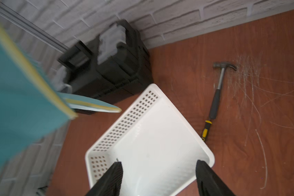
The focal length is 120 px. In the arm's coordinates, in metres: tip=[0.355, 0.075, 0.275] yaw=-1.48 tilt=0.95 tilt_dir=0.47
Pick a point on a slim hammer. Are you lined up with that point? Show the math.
Slim hammer: at (216, 98)
Where the gripper would land if it went straight down: (205, 159)
Gap right in the picture ≈ 0.052 m
Gap up in the picture ≈ 0.147 m
Picture right, in the arm's axes = (cos(yaw), sin(yaw)) = (cos(-1.48), sin(-1.48)) = (0.091, -0.996)
Picture up, in the arm's axes = (-sin(yaw), cos(yaw)) = (0.996, 0.091)
Move = gap right × picture right + gap up × picture up = 0.052 × (0.091, -0.996) + 0.147 × (0.996, 0.091) = (0.151, -0.038) m
New position = tip + move = (0.355, 0.075) + (0.151, -0.038) = (0.506, 0.037) m
Length of the move = √(0.151² + (-0.038)²) = 0.156 m
Lined up (within 0.02 m)? 0.156 ≥ 0.02, so no
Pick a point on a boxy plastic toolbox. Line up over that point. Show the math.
Boxy plastic toolbox: at (114, 72)
Where the gripper would land if it went straight down: (205, 159)
Gap right in the picture ≈ -0.210 m
Gap up in the picture ≈ 0.225 m
Picture right, in the arm's axes = (cos(yaw), sin(yaw)) = (cos(-1.48), sin(-1.48)) = (0.091, -0.996)
Picture up, in the arm's axes = (-sin(yaw), cos(yaw)) = (0.996, 0.091)
Move = gap right × picture right + gap up × picture up = -0.210 × (0.091, -0.996) + 0.225 × (0.996, 0.091) = (0.205, 0.230) m
New position = tip + move = (0.355, 0.075) + (0.205, 0.230) = (0.560, 0.305) m
Length of the move = √(0.205² + 0.230²) = 0.308 m
Lined up already (within 0.02 m)? 0.308 ≥ 0.02, so no
